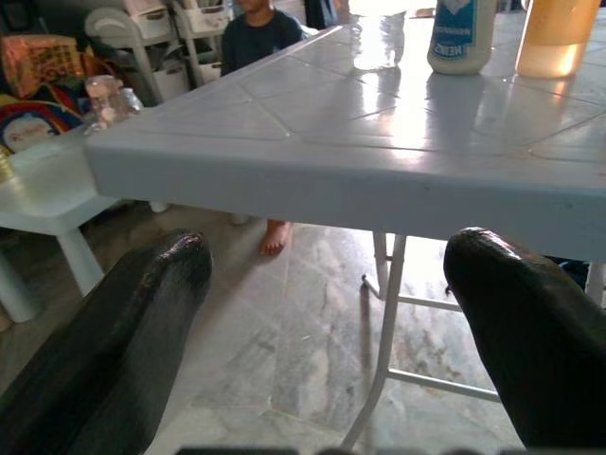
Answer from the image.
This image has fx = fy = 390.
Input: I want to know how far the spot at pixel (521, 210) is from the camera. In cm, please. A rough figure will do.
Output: 18 centimeters
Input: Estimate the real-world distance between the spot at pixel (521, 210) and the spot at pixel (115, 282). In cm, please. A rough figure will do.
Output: 18 centimeters
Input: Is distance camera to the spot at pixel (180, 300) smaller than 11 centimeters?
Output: yes
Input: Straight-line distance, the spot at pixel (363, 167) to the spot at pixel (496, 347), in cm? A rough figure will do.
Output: 14 centimeters
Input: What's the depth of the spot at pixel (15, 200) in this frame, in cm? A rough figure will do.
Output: 85 centimeters
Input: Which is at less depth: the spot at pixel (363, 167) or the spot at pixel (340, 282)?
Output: the spot at pixel (363, 167)
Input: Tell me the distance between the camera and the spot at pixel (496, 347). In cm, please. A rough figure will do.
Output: 8 centimeters
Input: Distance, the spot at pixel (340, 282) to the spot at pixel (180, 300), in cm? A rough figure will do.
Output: 109 centimeters
